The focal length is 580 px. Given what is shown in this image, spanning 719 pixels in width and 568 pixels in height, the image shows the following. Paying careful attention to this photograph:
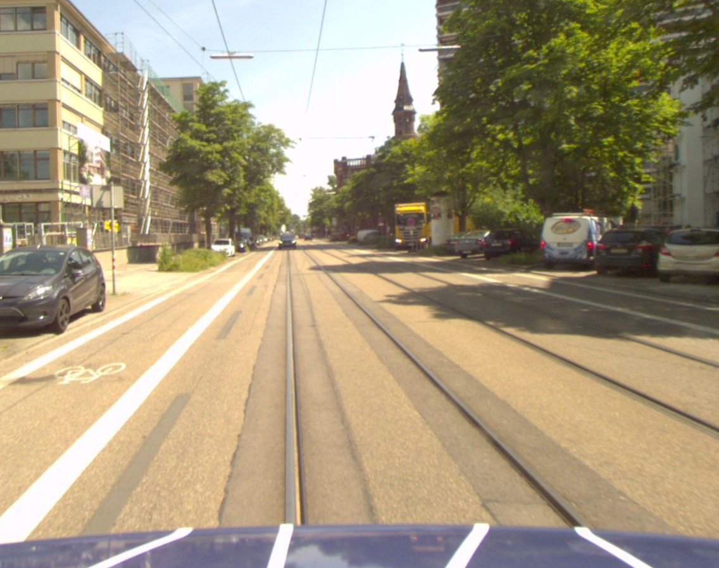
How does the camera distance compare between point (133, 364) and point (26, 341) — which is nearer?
point (133, 364)

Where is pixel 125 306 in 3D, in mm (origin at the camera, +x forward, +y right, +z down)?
(13668, -5871, 553)

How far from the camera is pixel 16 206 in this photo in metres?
42.2

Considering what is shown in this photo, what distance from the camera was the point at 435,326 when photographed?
10.4m

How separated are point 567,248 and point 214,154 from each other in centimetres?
2048

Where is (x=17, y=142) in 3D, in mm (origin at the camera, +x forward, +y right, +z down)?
(41535, -27220, -11057)

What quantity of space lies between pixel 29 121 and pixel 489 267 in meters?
39.3

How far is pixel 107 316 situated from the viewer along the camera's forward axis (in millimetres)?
11927

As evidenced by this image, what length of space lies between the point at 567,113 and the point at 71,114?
126ft

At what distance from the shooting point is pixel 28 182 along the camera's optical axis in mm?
41902

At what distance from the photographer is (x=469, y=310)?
40.4 feet

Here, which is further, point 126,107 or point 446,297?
point 126,107

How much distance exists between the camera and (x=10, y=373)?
7.16 meters

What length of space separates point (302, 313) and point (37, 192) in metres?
40.0

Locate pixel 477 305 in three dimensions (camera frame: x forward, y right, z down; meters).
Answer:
(12.99, 2.40, 0.43)

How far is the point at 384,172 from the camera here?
56247mm

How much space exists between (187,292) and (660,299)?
12.1 meters

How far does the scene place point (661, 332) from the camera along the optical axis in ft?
32.1

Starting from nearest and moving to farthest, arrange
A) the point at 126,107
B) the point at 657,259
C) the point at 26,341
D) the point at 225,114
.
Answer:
the point at 26,341
the point at 657,259
the point at 225,114
the point at 126,107

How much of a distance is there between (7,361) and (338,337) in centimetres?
494

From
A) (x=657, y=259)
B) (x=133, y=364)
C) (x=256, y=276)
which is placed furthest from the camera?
(x=256, y=276)

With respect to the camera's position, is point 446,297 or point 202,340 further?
point 446,297

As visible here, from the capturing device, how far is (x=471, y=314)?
1177 centimetres
